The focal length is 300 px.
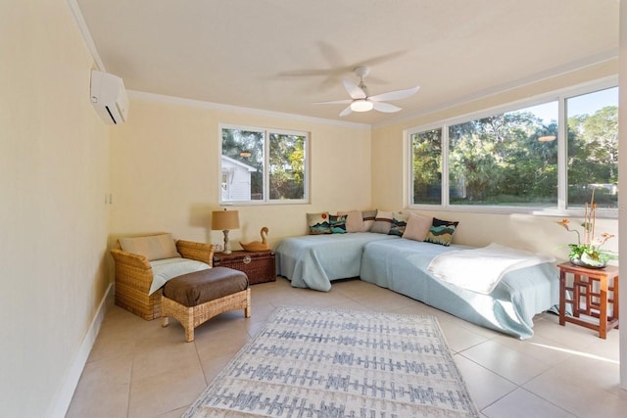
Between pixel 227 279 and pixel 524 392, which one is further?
pixel 227 279

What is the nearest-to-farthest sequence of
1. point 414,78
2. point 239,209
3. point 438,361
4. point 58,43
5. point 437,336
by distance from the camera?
point 58,43
point 438,361
point 437,336
point 414,78
point 239,209

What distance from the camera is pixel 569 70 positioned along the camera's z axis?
290cm

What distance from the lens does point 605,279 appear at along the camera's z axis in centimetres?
240

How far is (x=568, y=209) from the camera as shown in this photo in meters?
3.01

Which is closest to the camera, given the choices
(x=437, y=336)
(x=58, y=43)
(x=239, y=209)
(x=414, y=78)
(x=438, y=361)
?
(x=58, y=43)

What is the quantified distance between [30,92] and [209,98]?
2.72m

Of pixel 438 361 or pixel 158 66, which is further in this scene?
pixel 158 66

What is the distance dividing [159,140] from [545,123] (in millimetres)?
4470

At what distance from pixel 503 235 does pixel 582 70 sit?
1.78 metres

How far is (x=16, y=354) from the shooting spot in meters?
1.09

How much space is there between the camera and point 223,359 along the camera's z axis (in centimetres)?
212

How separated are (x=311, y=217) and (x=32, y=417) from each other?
3777 millimetres

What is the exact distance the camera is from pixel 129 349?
2.26 metres

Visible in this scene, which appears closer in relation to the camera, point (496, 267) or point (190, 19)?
point (190, 19)

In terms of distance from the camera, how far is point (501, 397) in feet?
5.60

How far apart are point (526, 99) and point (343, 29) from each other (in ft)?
7.75

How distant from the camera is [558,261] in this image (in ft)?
9.82

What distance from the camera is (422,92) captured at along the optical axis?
3.65 meters

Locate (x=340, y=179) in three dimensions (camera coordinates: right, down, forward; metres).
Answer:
(0.47, -0.51, 5.18)

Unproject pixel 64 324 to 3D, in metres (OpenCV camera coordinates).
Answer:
(-1.40, 0.65, 1.67)

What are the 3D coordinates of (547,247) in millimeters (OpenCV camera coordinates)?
(2429, 397, 3098)

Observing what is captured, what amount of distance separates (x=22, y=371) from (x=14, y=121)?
95 cm
